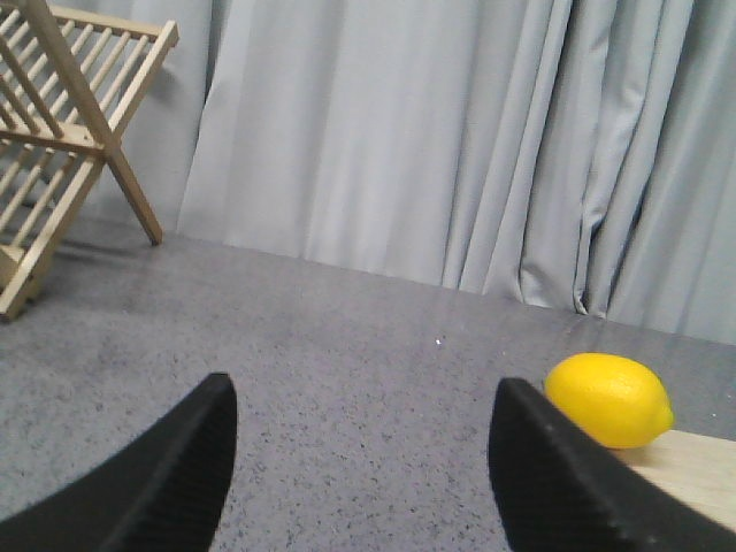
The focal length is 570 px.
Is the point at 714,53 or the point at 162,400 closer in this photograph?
the point at 162,400

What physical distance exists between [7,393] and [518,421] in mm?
399

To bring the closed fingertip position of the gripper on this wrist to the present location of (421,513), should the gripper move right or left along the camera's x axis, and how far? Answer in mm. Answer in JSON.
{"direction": "right", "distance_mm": 33}

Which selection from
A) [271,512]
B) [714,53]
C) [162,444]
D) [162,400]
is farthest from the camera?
[714,53]

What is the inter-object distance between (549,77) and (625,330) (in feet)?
1.153

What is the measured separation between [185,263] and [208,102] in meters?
0.221

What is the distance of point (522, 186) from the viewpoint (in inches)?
29.80

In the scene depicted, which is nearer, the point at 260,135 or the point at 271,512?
the point at 271,512

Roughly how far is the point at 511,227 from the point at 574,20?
10.60 inches

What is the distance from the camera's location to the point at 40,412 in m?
0.374

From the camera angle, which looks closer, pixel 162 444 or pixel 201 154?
pixel 162 444

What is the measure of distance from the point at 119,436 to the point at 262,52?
1.749 ft

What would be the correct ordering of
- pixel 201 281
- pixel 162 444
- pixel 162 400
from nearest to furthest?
pixel 162 444, pixel 162 400, pixel 201 281

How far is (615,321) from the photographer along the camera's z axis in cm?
80.5

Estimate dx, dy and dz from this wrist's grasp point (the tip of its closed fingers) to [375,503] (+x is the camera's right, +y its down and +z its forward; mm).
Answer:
(5, 120, 232)

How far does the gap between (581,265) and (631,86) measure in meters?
0.236

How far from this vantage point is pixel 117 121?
592 mm

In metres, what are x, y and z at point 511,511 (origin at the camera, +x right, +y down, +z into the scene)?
(0.026, 0.047, 0.103)

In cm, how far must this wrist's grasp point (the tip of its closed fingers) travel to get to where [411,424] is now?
34.4

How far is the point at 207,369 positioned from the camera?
0.465m

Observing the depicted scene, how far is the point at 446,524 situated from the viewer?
0.342 m

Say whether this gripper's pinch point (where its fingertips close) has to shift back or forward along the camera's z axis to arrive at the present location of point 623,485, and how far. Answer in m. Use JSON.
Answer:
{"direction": "back", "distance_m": 0.040}

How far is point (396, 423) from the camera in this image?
17.37 inches

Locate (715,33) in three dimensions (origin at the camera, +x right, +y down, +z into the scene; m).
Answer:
(0.429, -0.271, 0.706)

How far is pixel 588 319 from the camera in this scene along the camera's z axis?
79.2 cm

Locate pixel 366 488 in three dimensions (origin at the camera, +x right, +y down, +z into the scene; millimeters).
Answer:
(-1, 149, 361)

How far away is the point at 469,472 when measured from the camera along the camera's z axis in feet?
1.304
